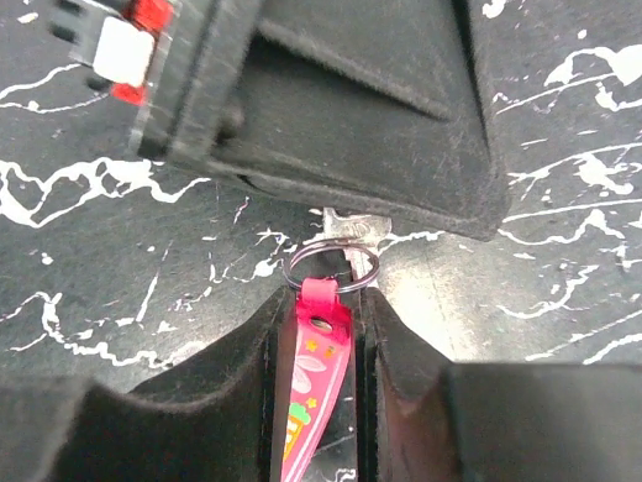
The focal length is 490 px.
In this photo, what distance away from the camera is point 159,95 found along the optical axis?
6.7 centimetres

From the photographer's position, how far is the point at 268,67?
0.271ft

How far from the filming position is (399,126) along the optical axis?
3.77 inches

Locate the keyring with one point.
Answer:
[333, 266]

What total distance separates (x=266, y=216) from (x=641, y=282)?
14.3 centimetres

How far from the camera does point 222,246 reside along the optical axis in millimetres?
184

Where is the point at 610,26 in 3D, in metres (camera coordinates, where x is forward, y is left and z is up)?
(0.186, -0.116, 0.086)

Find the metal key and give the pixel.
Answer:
(358, 226)

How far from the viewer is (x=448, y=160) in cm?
10.3

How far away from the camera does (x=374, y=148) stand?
3.78 inches

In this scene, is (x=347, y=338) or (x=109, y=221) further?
(x=109, y=221)

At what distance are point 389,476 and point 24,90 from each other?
0.664 feet

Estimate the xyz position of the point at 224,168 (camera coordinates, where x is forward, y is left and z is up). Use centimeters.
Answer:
(7.5, 1.5, 1.1)

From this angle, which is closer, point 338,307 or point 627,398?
point 627,398

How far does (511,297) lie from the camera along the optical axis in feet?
0.58

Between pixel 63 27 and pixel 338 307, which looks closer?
pixel 63 27

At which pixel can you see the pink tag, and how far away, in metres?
(312, 396), 0.153 metres

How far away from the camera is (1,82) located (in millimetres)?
197

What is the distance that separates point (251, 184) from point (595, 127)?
0.524 ft

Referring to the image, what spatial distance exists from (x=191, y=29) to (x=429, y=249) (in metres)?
0.13
